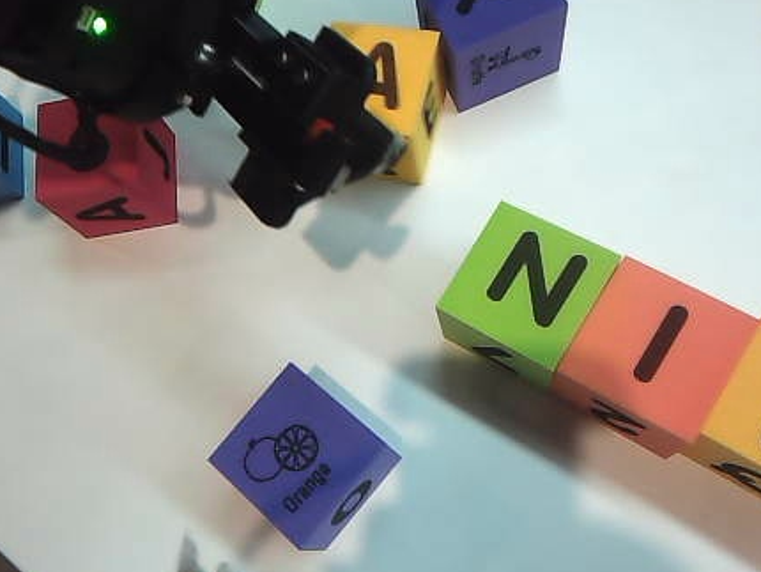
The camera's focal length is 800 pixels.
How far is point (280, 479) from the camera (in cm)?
31.8
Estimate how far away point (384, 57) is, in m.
0.36
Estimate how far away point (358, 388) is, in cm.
37.2
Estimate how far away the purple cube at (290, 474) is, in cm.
31.1
